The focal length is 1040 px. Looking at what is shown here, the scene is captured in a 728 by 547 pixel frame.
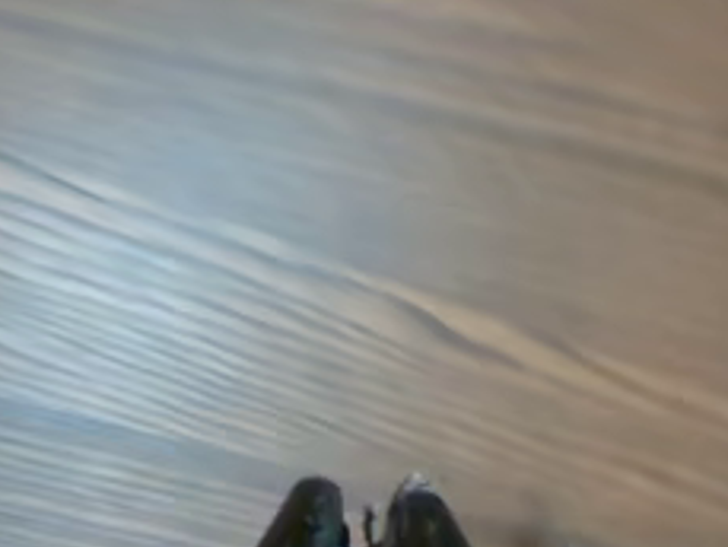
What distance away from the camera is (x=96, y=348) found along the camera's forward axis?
0.34 meters

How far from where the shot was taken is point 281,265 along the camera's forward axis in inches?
14.28

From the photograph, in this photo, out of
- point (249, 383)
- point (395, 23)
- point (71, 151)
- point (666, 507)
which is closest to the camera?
point (71, 151)

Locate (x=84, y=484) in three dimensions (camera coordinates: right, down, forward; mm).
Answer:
(-87, 65, 333)

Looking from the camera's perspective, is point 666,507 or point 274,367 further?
point 666,507

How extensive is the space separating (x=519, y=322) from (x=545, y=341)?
14mm

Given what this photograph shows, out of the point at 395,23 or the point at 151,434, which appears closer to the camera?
the point at 151,434

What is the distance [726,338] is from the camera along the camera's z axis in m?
0.45

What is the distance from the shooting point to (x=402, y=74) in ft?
1.27

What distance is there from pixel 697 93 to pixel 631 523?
18.6cm

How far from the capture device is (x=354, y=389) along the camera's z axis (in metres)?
0.37

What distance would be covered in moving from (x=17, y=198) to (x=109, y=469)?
90 mm

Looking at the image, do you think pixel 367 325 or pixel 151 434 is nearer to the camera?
pixel 151 434

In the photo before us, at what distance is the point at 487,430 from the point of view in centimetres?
39.7

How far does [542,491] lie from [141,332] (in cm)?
16.8

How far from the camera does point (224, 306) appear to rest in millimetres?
354

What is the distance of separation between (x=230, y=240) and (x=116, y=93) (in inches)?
2.45

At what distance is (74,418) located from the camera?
0.33 m

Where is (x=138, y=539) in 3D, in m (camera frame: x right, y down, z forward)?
(-0.072, 0.083, 0.339)

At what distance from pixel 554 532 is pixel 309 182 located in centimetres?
16.6

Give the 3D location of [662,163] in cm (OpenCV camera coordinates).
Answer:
(12.9, -4.8, 44.0)

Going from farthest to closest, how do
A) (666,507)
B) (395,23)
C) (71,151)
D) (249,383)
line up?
(666,507)
(395,23)
(249,383)
(71,151)

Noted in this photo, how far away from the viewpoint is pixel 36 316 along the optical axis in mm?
327
